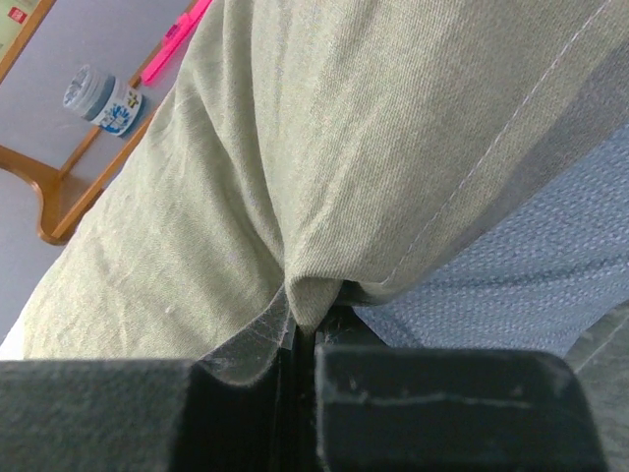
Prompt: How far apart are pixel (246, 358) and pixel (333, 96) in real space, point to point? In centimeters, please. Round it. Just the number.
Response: 6

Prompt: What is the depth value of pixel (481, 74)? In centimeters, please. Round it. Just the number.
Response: 7

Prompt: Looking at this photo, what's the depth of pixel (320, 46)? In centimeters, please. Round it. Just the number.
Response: 10

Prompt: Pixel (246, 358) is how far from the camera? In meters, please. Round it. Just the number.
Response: 0.08

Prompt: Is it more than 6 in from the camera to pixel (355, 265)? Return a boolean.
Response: false

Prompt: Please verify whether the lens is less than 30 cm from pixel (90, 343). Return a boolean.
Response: true

